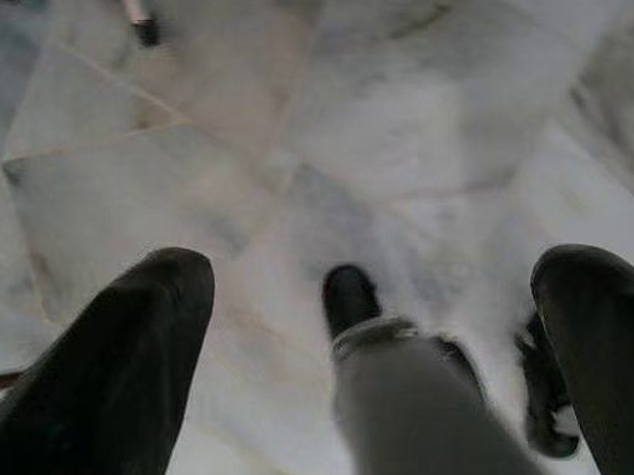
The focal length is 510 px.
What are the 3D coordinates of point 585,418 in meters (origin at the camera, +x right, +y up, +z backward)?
(0.045, -0.030, -0.082)

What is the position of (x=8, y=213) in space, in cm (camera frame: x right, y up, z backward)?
(-38.7, 3.0, -65.4)

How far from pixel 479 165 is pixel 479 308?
0.601 feet

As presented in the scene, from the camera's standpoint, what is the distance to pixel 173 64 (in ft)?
2.102

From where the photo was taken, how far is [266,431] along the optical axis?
25.46 inches

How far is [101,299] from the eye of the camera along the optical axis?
0.244 feet

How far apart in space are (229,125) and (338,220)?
0.181m

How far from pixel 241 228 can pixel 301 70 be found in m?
0.212

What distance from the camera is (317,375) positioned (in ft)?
2.116

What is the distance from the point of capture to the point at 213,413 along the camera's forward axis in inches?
25.50

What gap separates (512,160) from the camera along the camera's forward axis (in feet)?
2.098

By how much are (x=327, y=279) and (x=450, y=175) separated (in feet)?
0.676

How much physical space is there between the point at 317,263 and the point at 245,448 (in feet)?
0.830

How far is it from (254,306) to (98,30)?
15.53 inches

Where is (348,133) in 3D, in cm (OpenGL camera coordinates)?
(4.0, 13.2, -64.1)

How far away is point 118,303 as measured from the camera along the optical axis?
0.239 ft

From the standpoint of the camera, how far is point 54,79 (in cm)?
64.5

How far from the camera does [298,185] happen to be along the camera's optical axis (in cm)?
64.3
